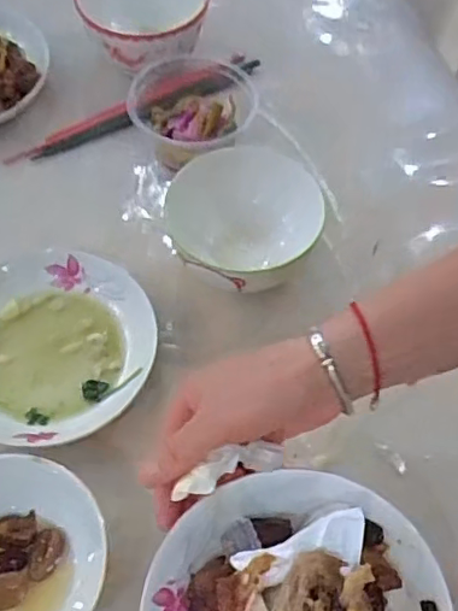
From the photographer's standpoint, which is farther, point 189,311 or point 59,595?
point 189,311

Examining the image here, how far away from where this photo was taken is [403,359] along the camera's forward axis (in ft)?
1.185

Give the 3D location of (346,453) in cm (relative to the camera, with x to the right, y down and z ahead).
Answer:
(8.8, 11.1, 49.4)

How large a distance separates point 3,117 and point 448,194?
419 millimetres

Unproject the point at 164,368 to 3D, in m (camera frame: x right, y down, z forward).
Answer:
(-0.051, 0.051, 0.536)

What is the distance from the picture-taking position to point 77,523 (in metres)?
0.435

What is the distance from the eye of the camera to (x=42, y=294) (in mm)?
559

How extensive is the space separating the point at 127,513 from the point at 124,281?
18.7 centimetres

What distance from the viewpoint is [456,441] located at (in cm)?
50.6

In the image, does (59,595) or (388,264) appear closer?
(59,595)

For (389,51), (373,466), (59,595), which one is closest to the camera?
(59,595)

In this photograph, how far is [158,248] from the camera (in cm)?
59.9

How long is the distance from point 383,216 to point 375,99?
0.176 m

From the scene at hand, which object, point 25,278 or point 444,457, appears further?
point 25,278

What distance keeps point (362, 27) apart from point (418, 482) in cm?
50.8

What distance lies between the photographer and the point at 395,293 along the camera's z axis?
36.2 cm

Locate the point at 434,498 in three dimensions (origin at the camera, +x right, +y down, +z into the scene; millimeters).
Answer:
(149, 140, 474)

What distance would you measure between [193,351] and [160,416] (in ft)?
0.214

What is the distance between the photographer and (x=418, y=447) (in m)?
0.502

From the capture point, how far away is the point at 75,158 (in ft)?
2.172

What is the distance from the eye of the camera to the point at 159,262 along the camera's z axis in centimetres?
59.4

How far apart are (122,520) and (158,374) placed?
120 mm

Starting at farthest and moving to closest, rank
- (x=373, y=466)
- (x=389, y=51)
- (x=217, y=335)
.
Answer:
(x=389, y=51), (x=217, y=335), (x=373, y=466)
